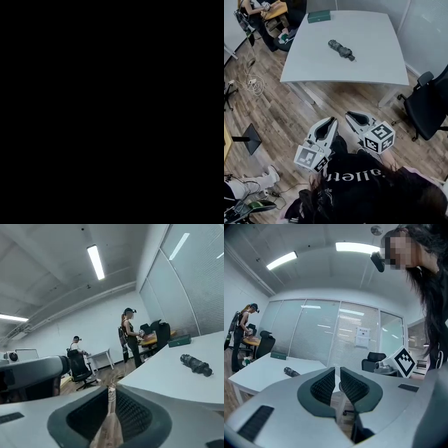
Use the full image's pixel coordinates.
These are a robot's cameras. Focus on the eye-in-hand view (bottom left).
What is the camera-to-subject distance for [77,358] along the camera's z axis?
2.542 m

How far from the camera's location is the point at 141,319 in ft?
11.481

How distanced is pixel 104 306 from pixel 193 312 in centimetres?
296.6

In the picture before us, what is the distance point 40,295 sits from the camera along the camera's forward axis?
3011mm

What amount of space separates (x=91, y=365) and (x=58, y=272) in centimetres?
343.4

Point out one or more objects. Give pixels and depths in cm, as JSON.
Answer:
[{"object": "umbrella", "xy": [196, 364], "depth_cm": 40.0}]

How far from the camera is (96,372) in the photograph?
344.3 centimetres

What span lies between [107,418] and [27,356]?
8.833 ft

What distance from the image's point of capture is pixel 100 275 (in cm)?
231.1

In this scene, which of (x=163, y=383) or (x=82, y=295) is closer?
(x=163, y=383)

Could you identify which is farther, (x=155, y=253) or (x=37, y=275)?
(x=37, y=275)

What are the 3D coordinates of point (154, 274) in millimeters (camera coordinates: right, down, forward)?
(996, -1458, 1936)

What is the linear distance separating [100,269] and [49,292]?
7.548 feet

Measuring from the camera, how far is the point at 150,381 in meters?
0.550

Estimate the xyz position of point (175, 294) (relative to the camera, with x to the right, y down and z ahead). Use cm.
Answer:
(120.9, -80.0, 155.4)

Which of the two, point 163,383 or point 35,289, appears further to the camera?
point 35,289

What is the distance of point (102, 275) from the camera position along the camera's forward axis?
2.342 metres

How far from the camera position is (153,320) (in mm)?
3135
